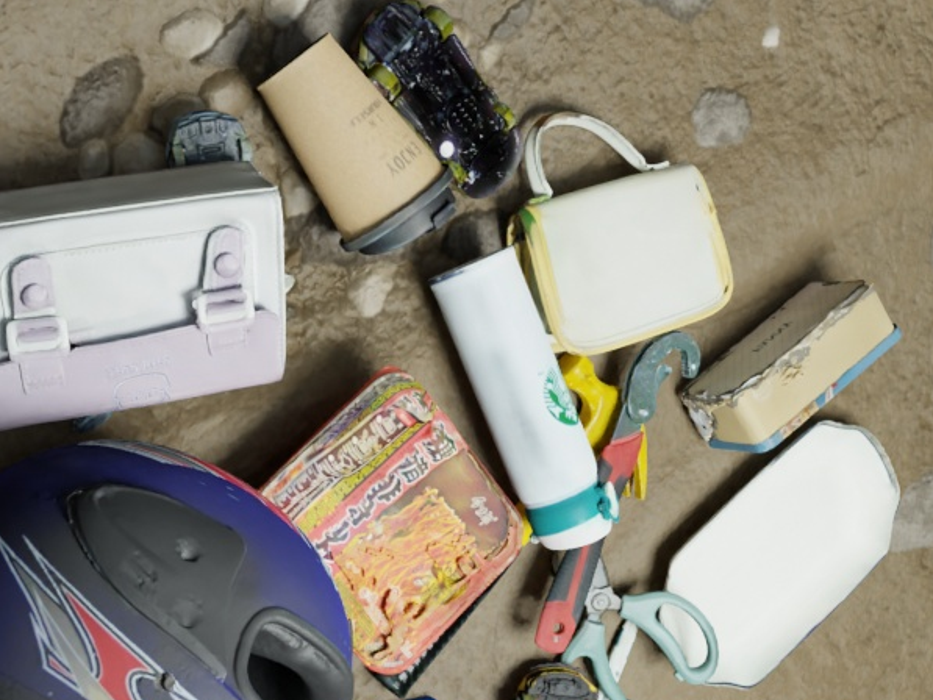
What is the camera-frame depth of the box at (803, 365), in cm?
117.2
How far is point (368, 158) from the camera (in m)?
0.926
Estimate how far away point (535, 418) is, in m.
1.020
